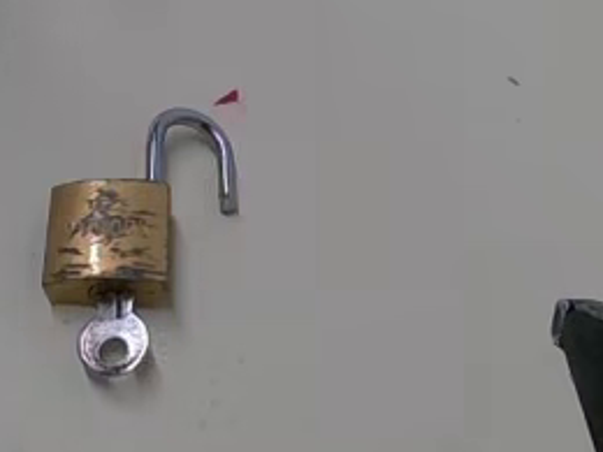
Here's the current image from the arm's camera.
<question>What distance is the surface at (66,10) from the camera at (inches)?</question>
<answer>about 8.4 inches</answer>
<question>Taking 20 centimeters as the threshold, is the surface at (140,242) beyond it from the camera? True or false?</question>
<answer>false</answer>
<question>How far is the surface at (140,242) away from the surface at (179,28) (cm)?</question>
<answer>about 7.0 centimeters</answer>
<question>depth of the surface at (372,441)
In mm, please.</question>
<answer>about 168 millimeters</answer>
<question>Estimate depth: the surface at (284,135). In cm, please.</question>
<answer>about 20.6 centimeters</answer>
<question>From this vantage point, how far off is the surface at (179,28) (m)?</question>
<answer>about 0.218 meters</answer>
